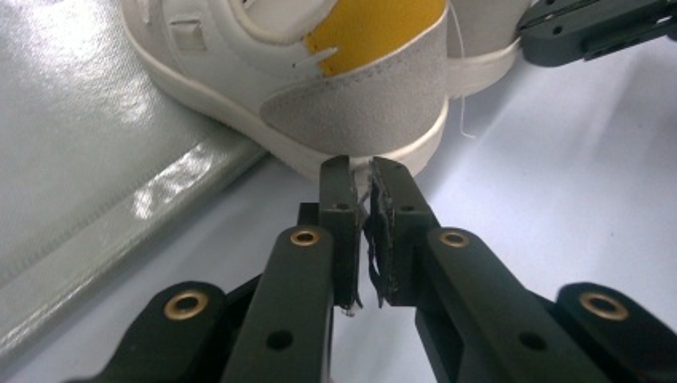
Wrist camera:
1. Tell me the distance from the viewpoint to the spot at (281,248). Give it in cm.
6.7 centimeters
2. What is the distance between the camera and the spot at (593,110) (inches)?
6.9 inches
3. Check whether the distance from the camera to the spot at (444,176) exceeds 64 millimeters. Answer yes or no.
yes
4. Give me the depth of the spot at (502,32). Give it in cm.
13.1 centimeters
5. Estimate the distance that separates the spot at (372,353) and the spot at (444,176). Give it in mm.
79 millimeters
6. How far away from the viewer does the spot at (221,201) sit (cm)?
13.9 centimeters
